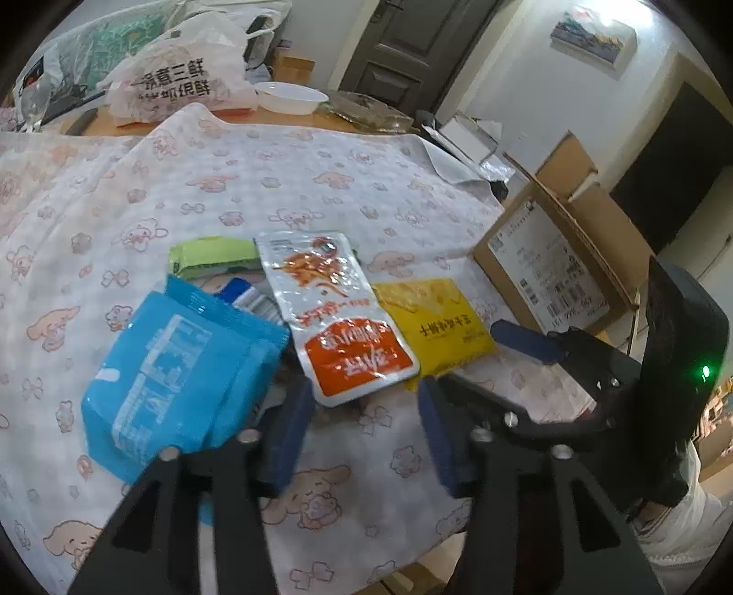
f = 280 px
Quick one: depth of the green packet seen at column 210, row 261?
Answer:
~15.6 cm.
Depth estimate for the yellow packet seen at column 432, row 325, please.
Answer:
~18.5 cm.
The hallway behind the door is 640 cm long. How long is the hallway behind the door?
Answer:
640 cm
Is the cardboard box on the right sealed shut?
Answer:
No, its flaps are open.
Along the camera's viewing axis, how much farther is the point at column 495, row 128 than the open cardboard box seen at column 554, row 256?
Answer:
~18.7 cm.
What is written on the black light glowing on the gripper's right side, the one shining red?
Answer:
The small light on the right side is glowing green, not red, and no writing can be made out on it.
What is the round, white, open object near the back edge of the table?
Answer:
A white bowl
